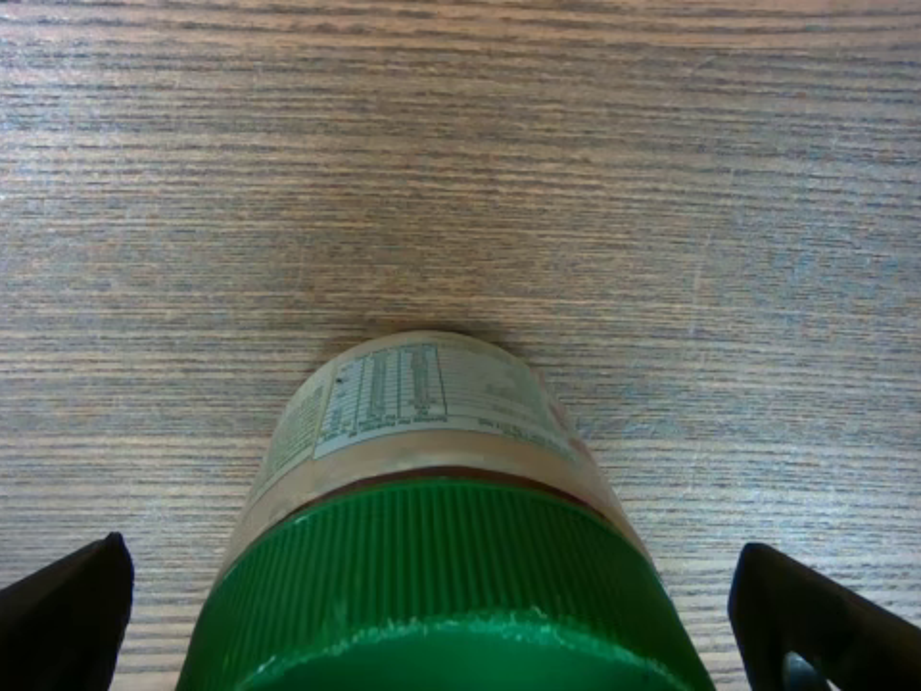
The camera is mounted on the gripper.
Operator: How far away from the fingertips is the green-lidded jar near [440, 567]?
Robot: 3.2 centimeters
